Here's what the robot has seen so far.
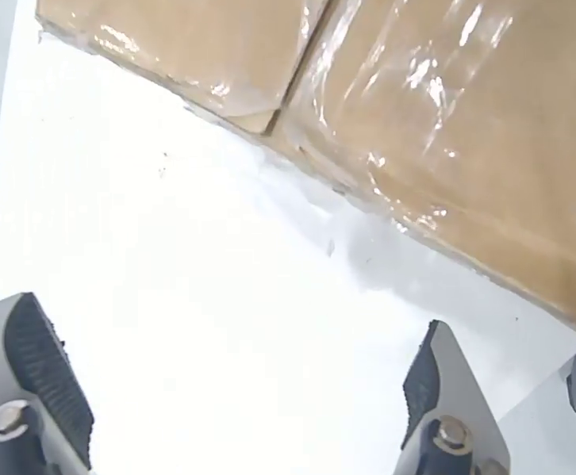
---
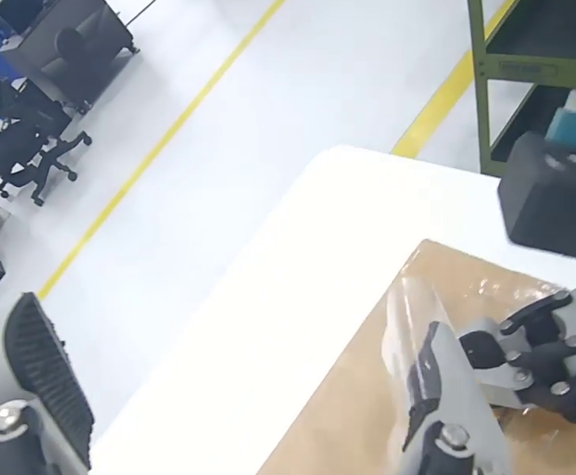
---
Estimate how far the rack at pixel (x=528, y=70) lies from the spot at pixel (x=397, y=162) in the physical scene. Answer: about 44.6 cm
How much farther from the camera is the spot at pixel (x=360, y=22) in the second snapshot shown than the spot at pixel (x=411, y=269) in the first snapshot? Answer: 180.4 cm
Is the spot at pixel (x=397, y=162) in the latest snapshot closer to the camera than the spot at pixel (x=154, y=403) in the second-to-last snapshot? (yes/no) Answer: no
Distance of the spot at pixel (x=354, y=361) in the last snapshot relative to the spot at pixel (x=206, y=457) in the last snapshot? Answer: about 31.1 cm
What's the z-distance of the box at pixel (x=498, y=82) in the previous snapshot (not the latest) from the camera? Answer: about 8.2 cm
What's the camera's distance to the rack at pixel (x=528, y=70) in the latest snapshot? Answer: about 85.9 cm
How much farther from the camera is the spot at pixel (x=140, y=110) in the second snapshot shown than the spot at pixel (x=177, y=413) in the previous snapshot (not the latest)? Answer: 229.2 cm
